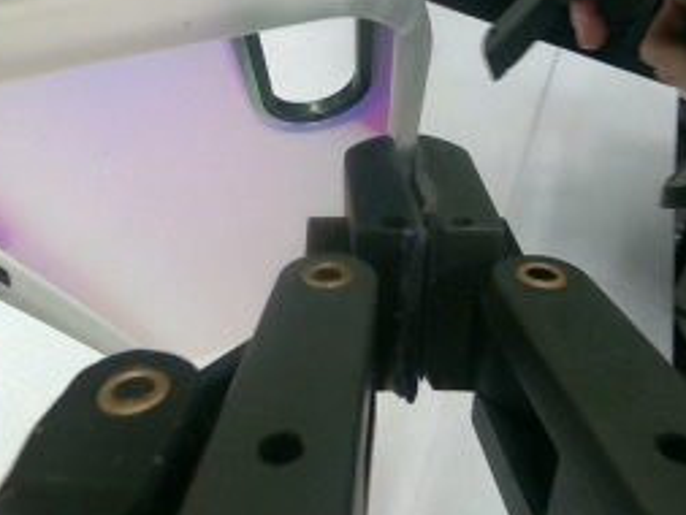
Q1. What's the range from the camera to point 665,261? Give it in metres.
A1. It's roughly 0.366 m from the lens.

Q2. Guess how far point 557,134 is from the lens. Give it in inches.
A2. It's roughly 16.9 in from the lens.

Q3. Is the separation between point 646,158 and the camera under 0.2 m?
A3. No.

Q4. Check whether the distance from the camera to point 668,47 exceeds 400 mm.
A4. No.

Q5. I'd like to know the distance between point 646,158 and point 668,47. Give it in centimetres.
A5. Estimated: 18.4 cm.

